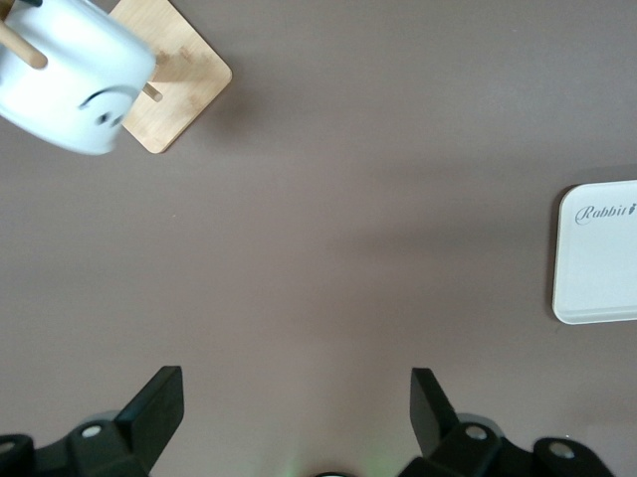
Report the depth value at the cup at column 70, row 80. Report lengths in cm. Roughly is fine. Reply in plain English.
25 centimeters, roughly.
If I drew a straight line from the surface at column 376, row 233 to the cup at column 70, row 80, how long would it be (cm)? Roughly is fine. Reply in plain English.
Around 42 centimeters, point to point.
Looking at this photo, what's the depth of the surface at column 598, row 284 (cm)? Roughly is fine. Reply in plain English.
About 59 centimeters.
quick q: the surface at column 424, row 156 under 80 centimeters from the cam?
yep
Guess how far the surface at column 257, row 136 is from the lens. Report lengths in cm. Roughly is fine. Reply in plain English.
Estimated at 54 centimeters.
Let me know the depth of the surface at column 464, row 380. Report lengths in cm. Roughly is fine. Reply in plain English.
It's 64 centimeters away.
